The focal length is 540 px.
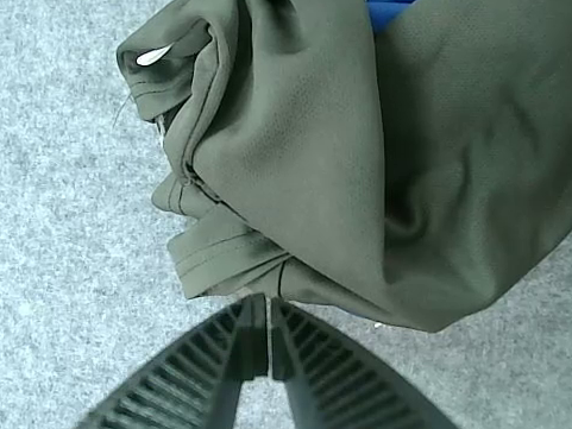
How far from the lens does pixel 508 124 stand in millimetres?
197

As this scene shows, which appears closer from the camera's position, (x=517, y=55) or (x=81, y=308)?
(x=517, y=55)

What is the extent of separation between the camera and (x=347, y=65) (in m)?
0.18

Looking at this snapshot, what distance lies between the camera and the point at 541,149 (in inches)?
7.52

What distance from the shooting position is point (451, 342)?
26.0cm

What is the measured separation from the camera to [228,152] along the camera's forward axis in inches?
7.47

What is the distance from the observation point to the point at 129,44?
247 mm

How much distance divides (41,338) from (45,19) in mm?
191

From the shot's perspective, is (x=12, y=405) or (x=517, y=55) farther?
(x=12, y=405)

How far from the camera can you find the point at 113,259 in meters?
0.32

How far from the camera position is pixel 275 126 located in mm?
183

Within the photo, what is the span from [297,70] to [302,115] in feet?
0.05

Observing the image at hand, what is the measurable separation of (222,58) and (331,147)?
0.05 metres

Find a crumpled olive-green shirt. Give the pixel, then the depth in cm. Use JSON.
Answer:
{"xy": [429, 146], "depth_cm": 20.8}

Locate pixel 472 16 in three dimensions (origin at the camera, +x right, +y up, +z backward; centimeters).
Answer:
(7.0, 7.4, -20.0)

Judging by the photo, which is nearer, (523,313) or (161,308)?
(523,313)

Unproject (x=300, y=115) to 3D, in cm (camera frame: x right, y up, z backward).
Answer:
(0.5, 3.3, -18.0)

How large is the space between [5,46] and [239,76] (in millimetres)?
207
